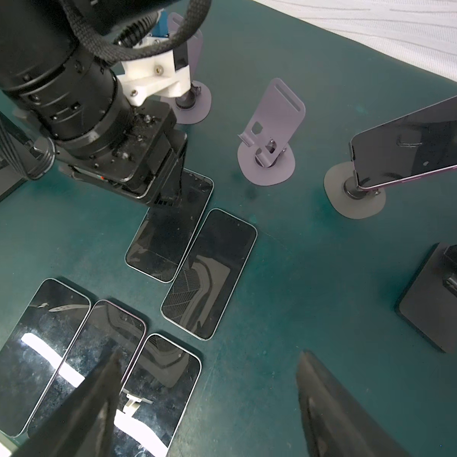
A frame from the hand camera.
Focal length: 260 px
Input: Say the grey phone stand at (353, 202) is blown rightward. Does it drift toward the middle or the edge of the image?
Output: the edge
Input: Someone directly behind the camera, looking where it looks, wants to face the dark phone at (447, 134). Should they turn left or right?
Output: right
